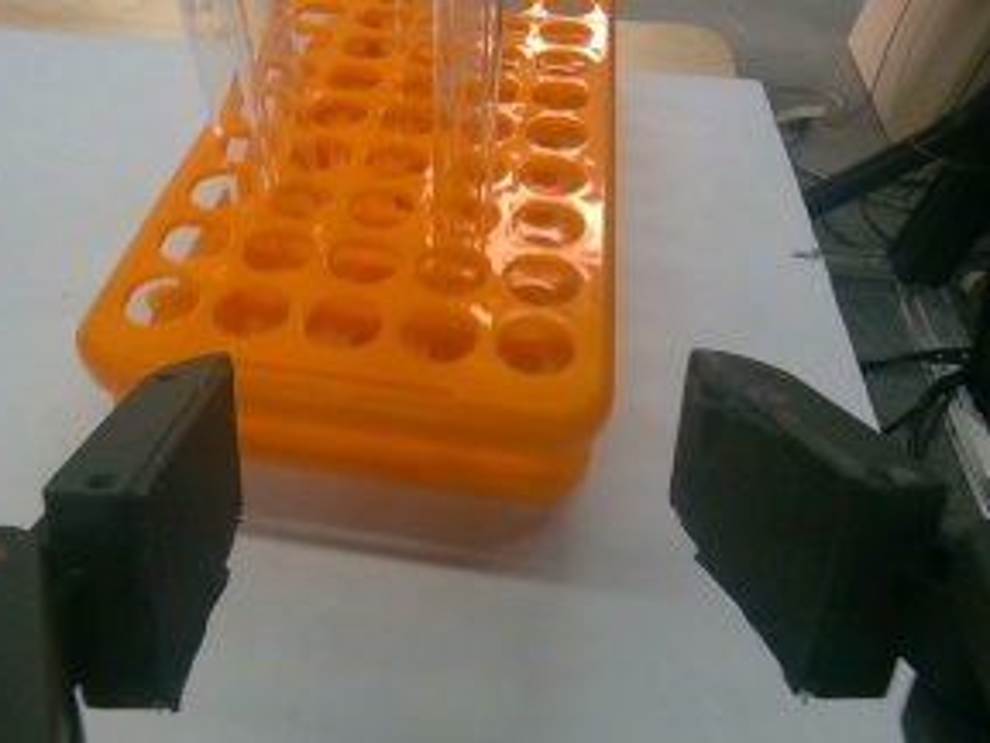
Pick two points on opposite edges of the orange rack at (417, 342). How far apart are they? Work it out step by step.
Physical span ≈ 12.4 cm
Opposite edges: (128, 249), (610, 249)
Apparent span = 610 - 128 = 482 px
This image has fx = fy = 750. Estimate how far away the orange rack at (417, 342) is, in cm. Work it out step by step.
Distance = focal length × physical span / apparent span = 750 × 12.4 / 482 = 19.3 cm
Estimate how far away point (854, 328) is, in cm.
124.4
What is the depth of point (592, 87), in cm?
24.3
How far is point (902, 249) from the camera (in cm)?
129.7
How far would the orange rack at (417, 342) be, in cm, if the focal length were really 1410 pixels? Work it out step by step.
Distance = focal length × physical span / apparent span = 1410 × 12.4 / 482 = 36.3 cm
